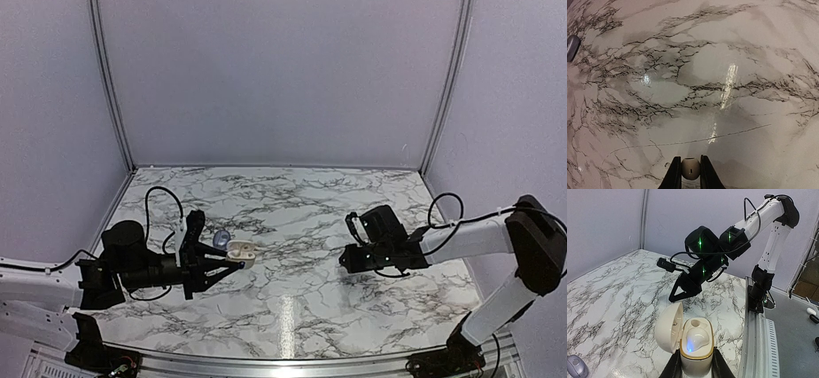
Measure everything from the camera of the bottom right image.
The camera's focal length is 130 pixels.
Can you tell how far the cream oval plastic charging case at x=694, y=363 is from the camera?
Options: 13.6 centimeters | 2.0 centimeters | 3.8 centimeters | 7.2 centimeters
7.2 centimeters
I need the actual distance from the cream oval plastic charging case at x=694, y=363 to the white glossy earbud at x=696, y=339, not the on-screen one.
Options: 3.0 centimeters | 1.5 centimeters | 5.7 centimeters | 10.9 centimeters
1.5 centimeters
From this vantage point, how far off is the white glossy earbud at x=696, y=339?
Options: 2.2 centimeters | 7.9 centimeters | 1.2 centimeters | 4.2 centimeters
7.9 centimeters
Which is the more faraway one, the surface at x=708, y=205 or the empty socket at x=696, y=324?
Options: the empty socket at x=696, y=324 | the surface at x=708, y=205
the surface at x=708, y=205
